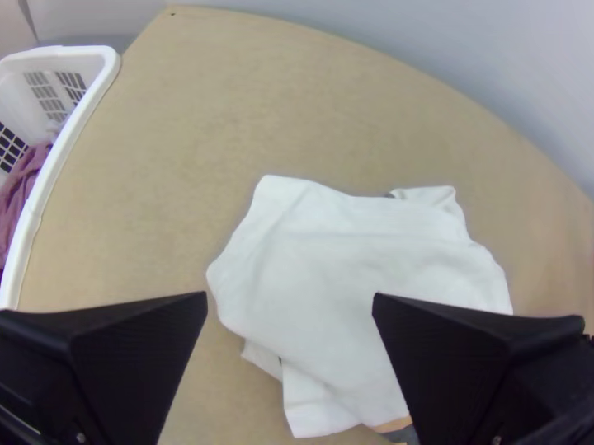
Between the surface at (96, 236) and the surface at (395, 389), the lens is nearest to the surface at (395, 389).
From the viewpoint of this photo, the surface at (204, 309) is 104 mm away.
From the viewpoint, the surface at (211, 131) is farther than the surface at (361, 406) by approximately 101 mm.
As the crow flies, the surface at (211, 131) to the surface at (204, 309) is 205 mm.
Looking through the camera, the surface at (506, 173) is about 330 mm away.
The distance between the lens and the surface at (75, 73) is 283 mm.
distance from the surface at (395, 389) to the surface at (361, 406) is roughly 26 mm
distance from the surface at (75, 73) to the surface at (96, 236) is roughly 286 mm
